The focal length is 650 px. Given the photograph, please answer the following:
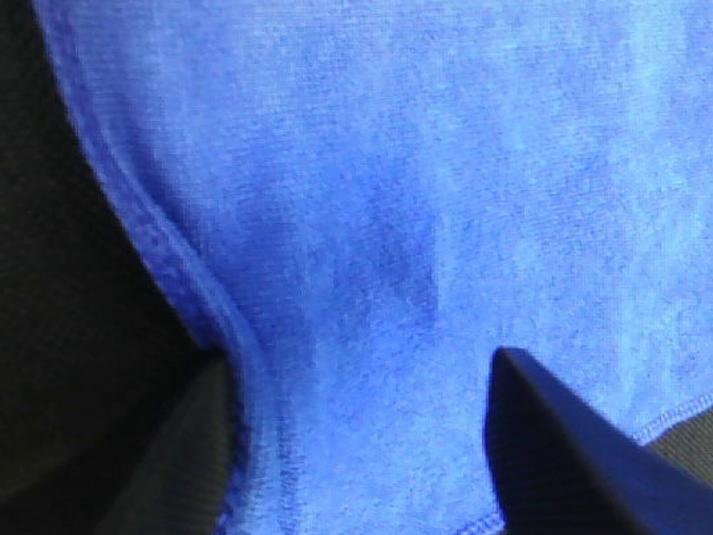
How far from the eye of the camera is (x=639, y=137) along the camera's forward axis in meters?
0.168

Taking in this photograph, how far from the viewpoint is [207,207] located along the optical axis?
0.109 m

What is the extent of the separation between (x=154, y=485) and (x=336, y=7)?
0.081m

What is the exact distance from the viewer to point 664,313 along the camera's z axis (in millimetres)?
195

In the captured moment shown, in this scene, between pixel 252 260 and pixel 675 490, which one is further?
pixel 252 260

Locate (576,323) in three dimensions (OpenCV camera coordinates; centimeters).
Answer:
(5.8, 1.4, 17.3)

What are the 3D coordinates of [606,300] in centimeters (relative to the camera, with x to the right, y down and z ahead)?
(6.7, 0.9, 17.8)

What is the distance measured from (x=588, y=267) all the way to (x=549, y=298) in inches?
0.60

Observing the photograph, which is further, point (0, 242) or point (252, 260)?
point (252, 260)

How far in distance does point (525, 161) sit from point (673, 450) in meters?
0.129

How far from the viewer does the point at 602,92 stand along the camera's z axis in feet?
0.510

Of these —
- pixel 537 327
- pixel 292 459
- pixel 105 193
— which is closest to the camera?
pixel 105 193

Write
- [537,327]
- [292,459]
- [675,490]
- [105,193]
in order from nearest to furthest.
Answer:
[675,490]
[105,193]
[292,459]
[537,327]

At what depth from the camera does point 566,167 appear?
156 mm

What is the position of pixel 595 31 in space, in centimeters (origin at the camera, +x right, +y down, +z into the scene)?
(5.5, -5.4, 14.9)

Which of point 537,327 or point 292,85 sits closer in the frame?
point 292,85

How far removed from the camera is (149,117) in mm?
100

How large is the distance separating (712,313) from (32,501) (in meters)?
0.202

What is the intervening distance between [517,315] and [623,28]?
7.3 centimetres

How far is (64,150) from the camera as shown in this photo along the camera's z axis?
0.096 meters

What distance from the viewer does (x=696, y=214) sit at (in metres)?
0.191

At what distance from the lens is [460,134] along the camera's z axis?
0.135 metres

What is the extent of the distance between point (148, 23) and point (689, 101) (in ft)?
0.476
